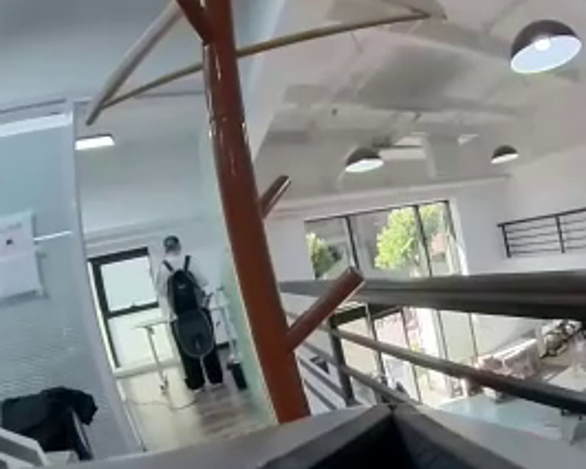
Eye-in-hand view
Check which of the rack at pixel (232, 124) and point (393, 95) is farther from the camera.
point (393, 95)
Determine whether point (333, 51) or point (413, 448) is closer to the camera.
point (413, 448)
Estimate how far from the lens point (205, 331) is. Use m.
3.37 m
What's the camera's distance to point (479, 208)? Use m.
5.71 m
